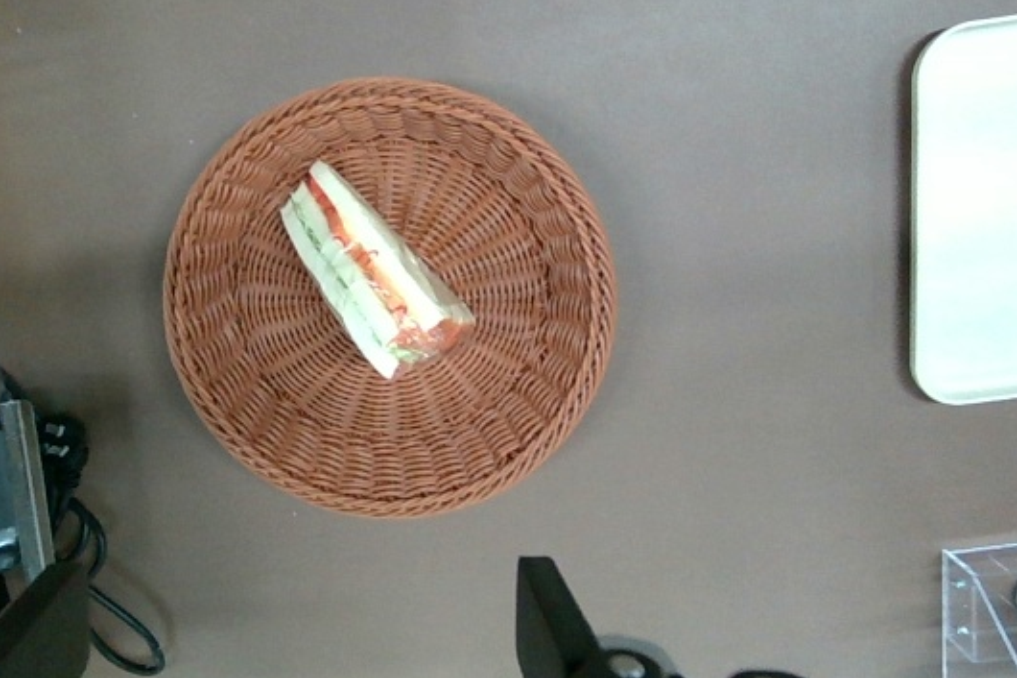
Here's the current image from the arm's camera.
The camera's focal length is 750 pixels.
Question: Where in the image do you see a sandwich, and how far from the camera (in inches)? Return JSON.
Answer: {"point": [371, 271], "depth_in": 16.9}

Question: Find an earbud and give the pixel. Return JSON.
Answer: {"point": null}

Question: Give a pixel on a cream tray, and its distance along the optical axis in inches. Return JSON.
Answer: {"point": [966, 208], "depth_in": 20.0}

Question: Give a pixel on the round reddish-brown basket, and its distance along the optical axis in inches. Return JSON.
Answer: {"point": [520, 383], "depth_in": 20.7}

